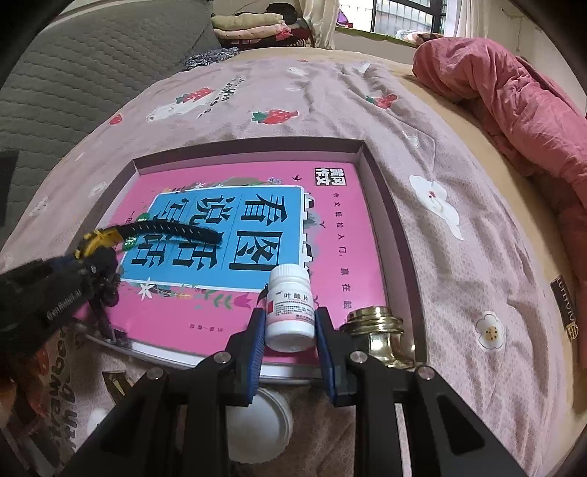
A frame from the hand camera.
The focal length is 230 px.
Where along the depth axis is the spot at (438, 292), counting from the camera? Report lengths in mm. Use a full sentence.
Seen from the camera, the spot at (438, 292) lies at a depth of 157 mm.
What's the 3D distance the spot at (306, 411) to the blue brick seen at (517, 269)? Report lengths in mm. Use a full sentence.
I'd need a view that shows the blue brick, and this one doesn't.
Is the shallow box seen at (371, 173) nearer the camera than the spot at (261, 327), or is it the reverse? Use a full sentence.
Looking at the shallow box seen at (371, 173) and the spot at (261, 327), the camera sits closer to the spot at (261, 327).
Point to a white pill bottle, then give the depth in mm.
(290, 308), 108 mm
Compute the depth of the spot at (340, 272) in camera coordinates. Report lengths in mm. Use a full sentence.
From the lens, the spot at (340, 272) is about 158 mm away.
